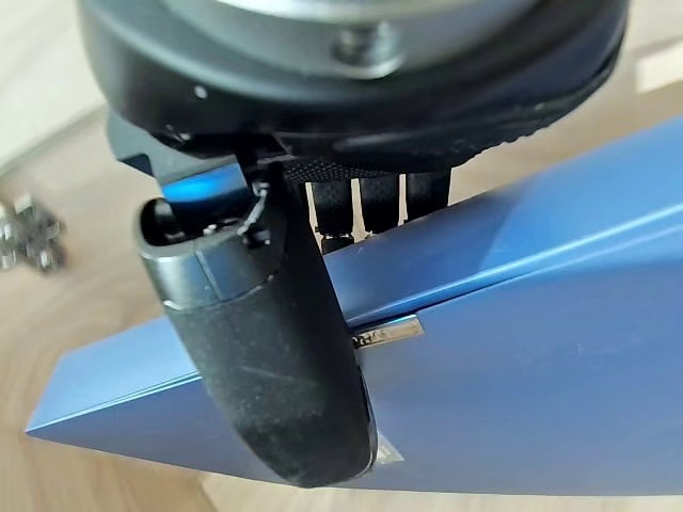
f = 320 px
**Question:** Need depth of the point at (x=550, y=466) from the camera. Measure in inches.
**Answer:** about 6.0 inches

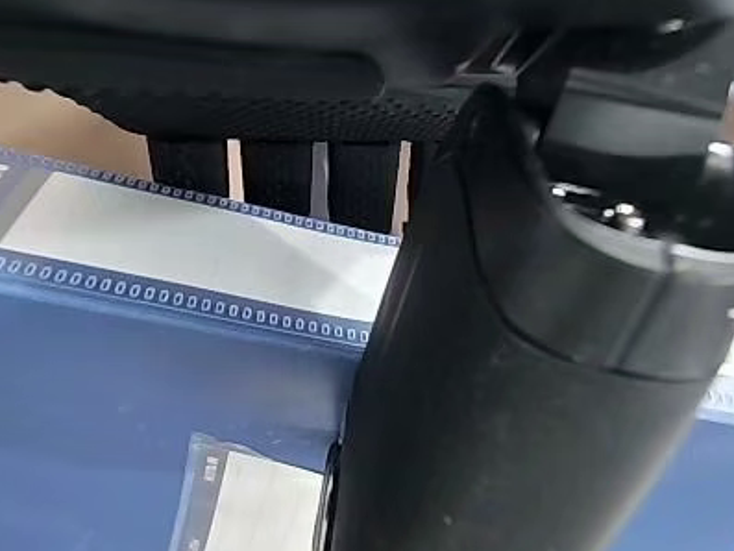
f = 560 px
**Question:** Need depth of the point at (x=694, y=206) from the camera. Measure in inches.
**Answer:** about 2.3 inches

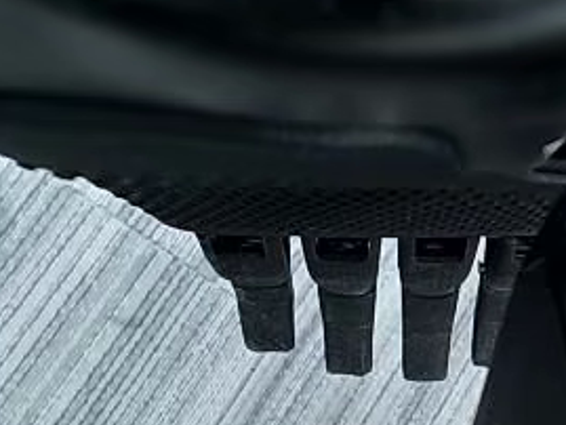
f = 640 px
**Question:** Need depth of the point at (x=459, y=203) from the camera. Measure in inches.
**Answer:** about 3.2 inches

